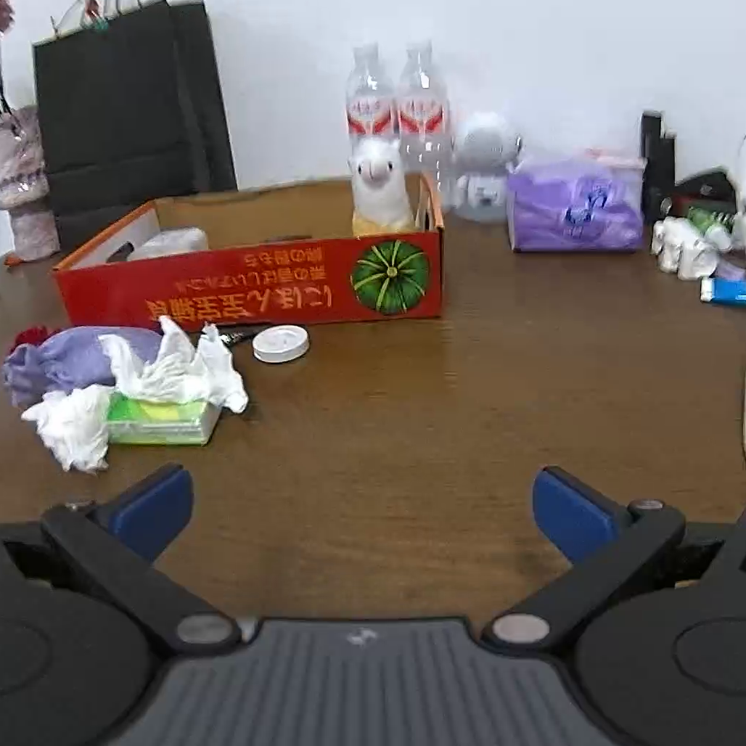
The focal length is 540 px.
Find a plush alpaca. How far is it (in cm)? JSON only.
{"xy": [377, 165], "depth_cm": 45.0}
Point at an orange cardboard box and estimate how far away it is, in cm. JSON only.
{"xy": [284, 257], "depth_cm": 38.1}
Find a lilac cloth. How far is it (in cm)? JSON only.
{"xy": [67, 362], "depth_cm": 32.6}
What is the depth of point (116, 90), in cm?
57.1
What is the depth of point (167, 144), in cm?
59.2
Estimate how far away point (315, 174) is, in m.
0.704
